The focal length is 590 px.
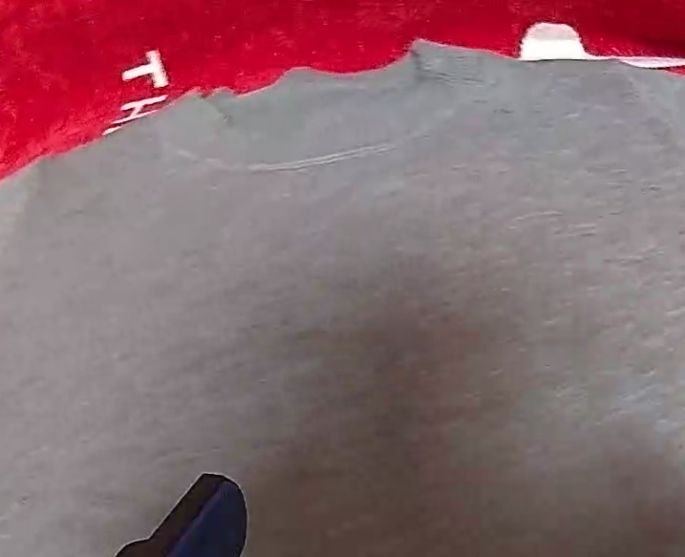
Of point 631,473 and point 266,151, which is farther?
point 266,151

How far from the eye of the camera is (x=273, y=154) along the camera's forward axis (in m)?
0.26

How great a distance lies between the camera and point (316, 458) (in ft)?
0.54

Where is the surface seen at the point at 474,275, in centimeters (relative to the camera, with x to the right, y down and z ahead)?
(4.5, -0.1, 19.7)

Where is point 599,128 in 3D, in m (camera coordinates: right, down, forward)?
(0.111, -0.069, 0.238)

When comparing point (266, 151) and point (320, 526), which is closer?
point (320, 526)

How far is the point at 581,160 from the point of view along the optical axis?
22.7 centimetres

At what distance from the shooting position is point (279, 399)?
0.18m

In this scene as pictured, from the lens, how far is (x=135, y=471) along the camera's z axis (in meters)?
0.17

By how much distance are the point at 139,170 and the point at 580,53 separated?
25.6 cm

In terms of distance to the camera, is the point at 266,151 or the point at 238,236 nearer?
the point at 238,236

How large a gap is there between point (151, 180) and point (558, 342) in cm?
19.5

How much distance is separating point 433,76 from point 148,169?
147 mm

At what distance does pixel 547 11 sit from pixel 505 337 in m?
0.21

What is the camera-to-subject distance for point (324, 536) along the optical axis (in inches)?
5.87

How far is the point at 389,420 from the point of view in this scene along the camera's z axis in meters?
0.17

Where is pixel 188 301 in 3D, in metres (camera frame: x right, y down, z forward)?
(-0.057, 0.008, 0.213)

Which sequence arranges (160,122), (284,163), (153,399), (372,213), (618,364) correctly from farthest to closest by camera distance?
(160,122)
(284,163)
(372,213)
(153,399)
(618,364)

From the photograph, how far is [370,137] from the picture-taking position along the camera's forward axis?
26.1 centimetres

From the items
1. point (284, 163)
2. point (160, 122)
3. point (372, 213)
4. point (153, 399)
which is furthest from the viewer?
point (160, 122)

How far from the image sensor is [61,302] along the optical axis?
22.7cm

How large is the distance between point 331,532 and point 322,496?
0.036ft

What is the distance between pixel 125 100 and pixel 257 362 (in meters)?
0.25
